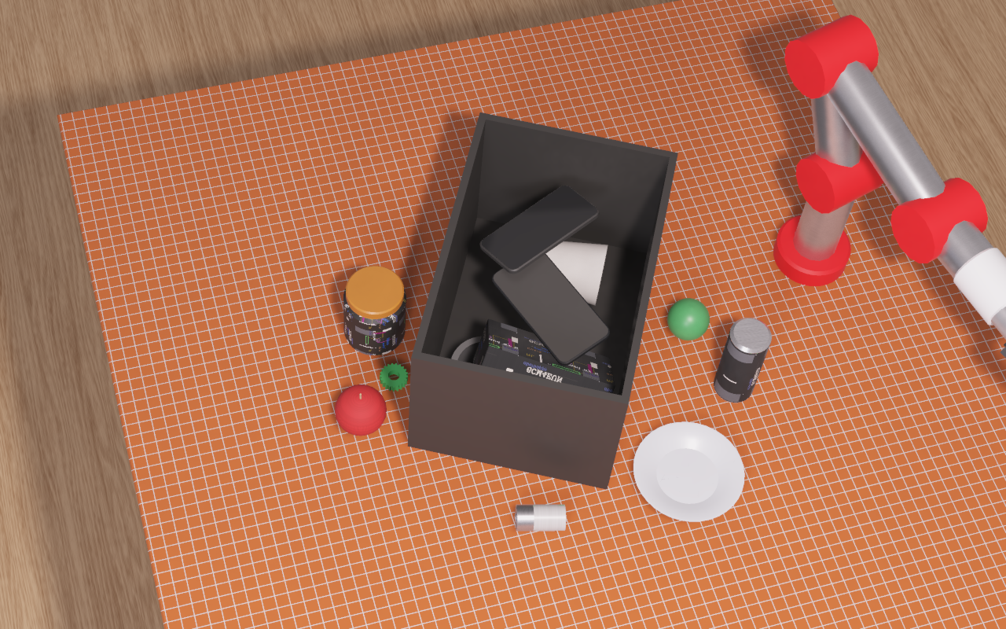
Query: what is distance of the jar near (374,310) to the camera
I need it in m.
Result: 2.24 m.
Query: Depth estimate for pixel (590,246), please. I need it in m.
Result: 2.34 m.
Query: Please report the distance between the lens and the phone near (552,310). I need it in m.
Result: 2.20 m.
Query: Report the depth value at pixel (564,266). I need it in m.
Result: 2.33 m.
